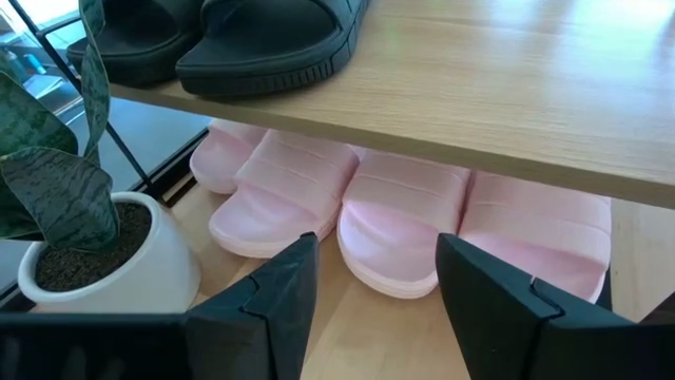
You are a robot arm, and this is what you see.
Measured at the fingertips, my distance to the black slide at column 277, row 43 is 150mm.
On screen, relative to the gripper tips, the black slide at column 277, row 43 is higher.
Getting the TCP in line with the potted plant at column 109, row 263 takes 168mm left and 67mm down.
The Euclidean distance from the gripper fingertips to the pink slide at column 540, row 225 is 177mm.
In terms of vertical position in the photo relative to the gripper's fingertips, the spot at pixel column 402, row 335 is further down.
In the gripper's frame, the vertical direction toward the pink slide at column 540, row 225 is down.
